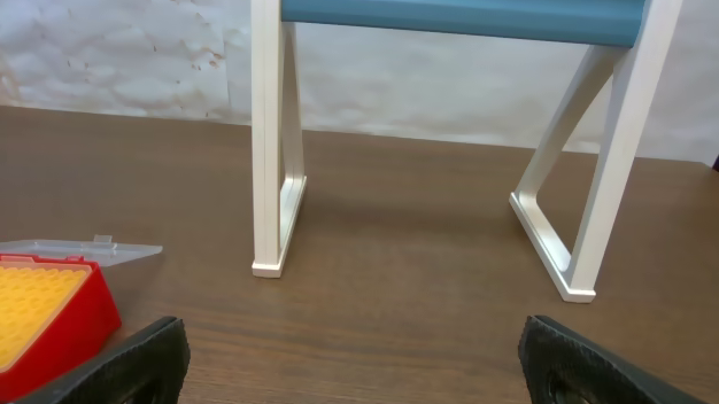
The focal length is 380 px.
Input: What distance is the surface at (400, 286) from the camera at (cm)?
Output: Maybe 34.6cm.
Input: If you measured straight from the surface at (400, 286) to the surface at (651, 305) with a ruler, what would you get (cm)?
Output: My estimate is 23.2cm.
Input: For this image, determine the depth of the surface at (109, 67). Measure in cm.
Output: Roughly 59.0cm from the viewpoint.
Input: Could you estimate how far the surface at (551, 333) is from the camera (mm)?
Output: 87mm or so.
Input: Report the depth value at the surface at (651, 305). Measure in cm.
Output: 34.6cm or so.
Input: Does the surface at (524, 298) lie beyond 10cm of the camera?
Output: yes
